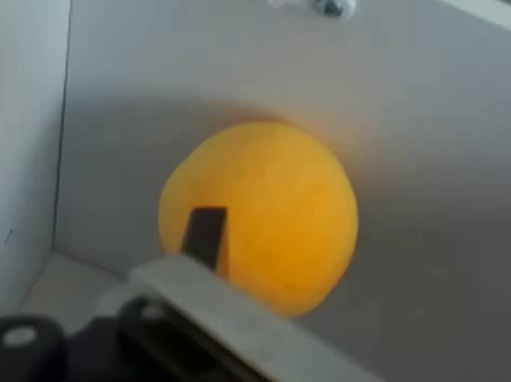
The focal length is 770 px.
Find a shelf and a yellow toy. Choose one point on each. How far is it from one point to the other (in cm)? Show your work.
Shelf: pixel (478, 165), depth: about 25.3 cm
Yellow toy: pixel (288, 218), depth: about 23.4 cm
Gap across the image: about 6.4 cm
Depth gap = 25.3 - 23.4 = 1.9 cm
Straight-line distance = sqrt(gap across the image^2 + depth gap^2) = sqrt(6.4^2 + 1.9^2) = 6.7 cm
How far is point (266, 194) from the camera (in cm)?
23.5
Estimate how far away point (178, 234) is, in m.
0.241
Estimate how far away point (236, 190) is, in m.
0.235
